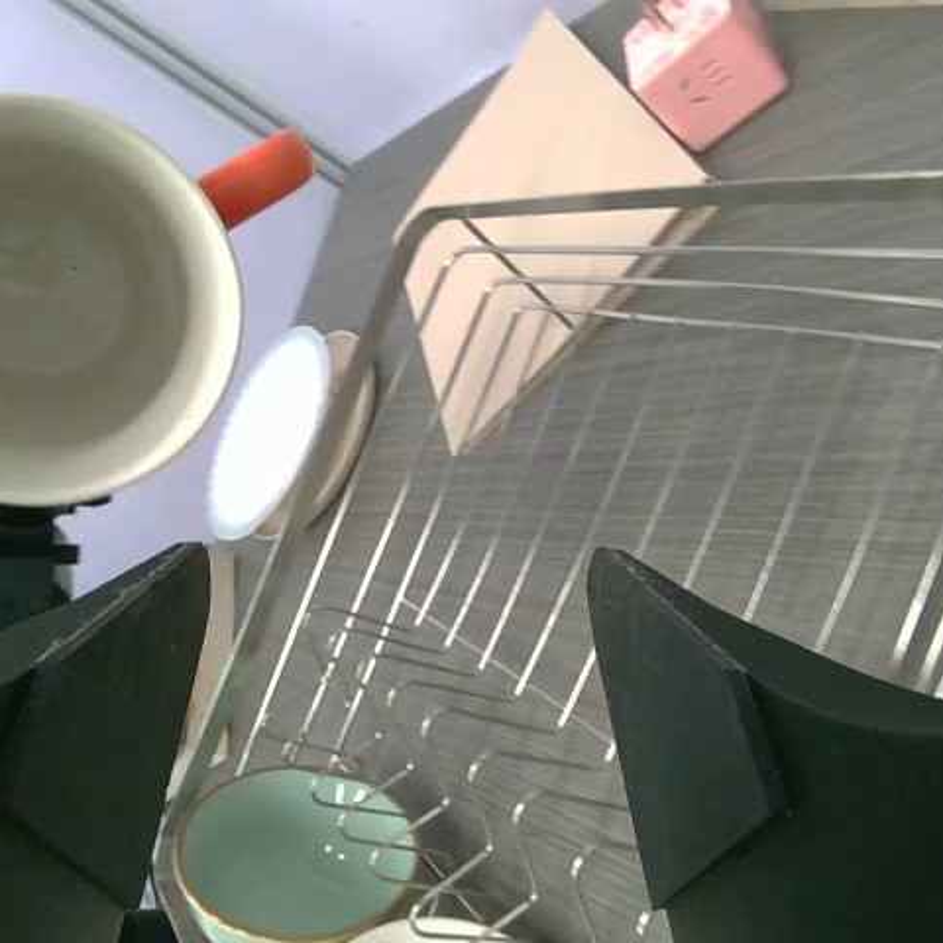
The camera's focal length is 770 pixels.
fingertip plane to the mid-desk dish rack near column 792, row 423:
15.2 cm
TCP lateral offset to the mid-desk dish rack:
17.2 cm to the right
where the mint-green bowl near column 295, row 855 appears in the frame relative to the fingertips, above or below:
below
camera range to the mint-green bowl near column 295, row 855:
38.7 cm
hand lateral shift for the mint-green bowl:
5.5 cm to the left
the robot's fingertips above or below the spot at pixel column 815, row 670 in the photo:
above
